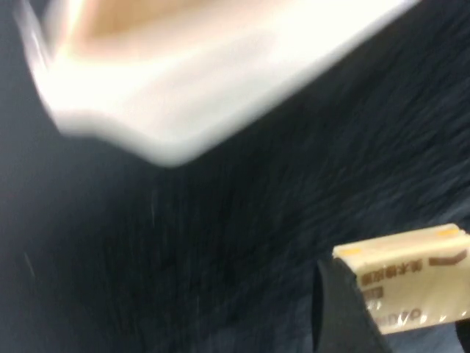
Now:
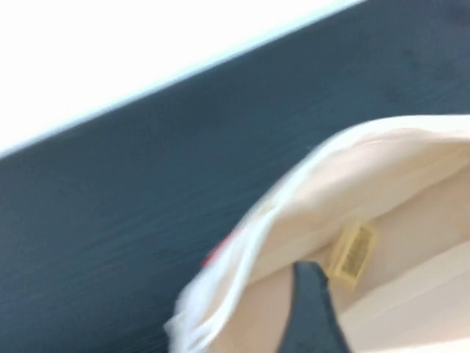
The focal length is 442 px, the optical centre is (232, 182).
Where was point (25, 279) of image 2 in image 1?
out of view
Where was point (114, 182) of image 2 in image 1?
out of view
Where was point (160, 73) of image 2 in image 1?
out of view
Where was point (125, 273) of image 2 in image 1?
[18, 99]
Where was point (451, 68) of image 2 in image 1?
out of view
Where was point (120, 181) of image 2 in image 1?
out of view
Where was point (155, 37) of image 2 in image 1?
out of view
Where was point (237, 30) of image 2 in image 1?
out of view
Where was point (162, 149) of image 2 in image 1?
out of view
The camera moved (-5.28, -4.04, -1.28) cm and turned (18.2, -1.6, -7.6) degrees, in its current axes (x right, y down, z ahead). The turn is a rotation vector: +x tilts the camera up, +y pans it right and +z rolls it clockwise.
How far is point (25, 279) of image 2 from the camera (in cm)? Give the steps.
Same point in image 1: out of view, so can't triangulate
Depth ≈ 32.5 cm
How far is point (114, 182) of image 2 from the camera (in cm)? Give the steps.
Same point in image 1: out of view, so can't triangulate
Depth ≈ 33.8 cm
